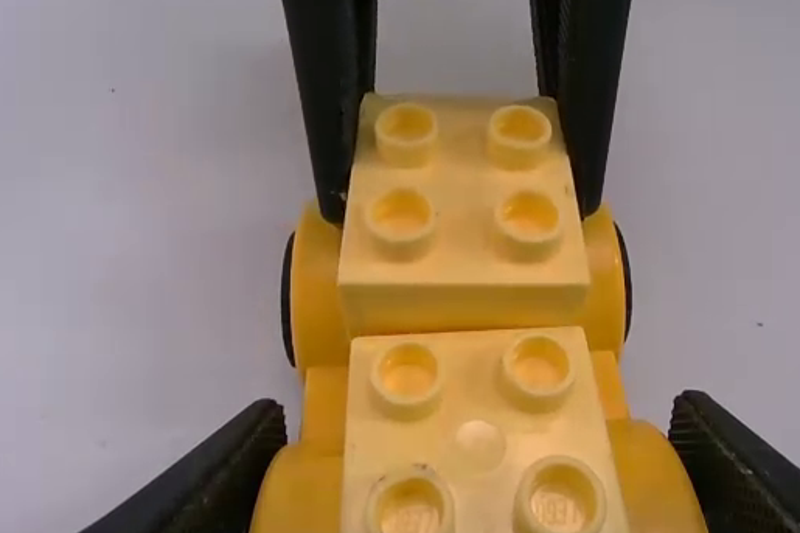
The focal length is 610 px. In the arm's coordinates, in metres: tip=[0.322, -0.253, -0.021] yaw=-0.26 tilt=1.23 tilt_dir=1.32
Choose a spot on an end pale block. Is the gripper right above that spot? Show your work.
End pale block: pixel (460, 173)
Where the gripper would land: (479, 431)
Offset right in the image ≈ -0.002 m
Offset up in the image ≈ 0.027 m
Image right, in the arm's axes = (cos(yaw), sin(yaw)) = (cos(-0.26), sin(-0.26)) = (0.966, -0.257)
Image up, in the arm's axes = (-sin(yaw), cos(yaw)) = (0.257, 0.966)
Move = offset right × image right + offset up × image up = -0.002 × (0.966, -0.257) + 0.027 × (0.257, 0.966) = (0.005, 0.027) m
Target = tip + move = (0.322, -0.253) + (0.005, 0.027) = (0.327, -0.226) m
Distance to move = √(0.005² + 0.027²) = 0.027 m
Lined up (within 0.02 m)? 0.027 ≥ 0.02, so no
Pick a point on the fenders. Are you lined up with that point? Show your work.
Fenders: pixel (295, 526)
Where the gripper would land: (479, 431)
Offset right in the image ≈ -0.019 m
Offset up in the image ≈ -0.021 m
Image right, in the arm's axes = (cos(yaw), sin(yaw)) = (cos(-0.26), sin(-0.26)) = (0.966, -0.257)
Image up, in the arm's axes = (-sin(yaw), cos(yaw)) = (0.257, 0.966)
Move = offset right × image right + offset up × image up = -0.019 × (0.966, -0.257) + (-0.021) × (0.257, 0.966) = (-0.024, -0.015) m
Target = tip + move = (0.322, -0.253) + (-0.024, -0.015) = (0.298, -0.268) m
Distance to move = √((-0.024)² + (-0.015)²) = 0.028 m
Lined up (within 0.02 m)? 0.028 ≥ 0.02, so no
